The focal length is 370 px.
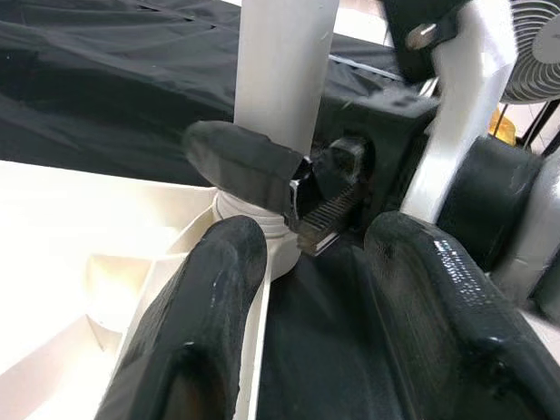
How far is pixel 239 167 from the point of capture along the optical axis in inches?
5.50

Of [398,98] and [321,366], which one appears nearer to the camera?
[398,98]

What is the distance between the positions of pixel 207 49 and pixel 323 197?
0.34 meters

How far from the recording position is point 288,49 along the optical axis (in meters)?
0.14

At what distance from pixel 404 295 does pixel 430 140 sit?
53mm

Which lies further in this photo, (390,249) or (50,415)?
(50,415)

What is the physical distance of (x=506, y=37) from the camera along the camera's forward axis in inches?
3.66

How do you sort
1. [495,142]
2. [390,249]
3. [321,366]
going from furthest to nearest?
[321,366]
[495,142]
[390,249]

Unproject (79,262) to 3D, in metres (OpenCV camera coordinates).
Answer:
(-0.106, 0.028, 0.195)

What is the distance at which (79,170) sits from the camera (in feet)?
0.80

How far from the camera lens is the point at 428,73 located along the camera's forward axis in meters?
0.10

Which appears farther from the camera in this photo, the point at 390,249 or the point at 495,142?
the point at 495,142

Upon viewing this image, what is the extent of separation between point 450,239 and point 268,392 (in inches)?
4.95

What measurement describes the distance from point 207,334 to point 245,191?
8.9cm

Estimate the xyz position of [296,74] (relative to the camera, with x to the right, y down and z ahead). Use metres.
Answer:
(0.006, -0.052, 0.140)

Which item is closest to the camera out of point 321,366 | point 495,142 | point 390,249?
point 390,249

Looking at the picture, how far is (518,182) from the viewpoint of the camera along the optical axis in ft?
0.34

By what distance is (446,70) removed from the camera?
9.9 cm

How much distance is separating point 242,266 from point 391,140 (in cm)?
6.6

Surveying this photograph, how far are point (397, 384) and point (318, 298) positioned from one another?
0.191ft

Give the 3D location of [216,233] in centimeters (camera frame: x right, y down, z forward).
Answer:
(-1.5, 0.5, 8.6)

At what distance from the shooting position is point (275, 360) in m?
0.18

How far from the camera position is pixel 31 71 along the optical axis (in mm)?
297
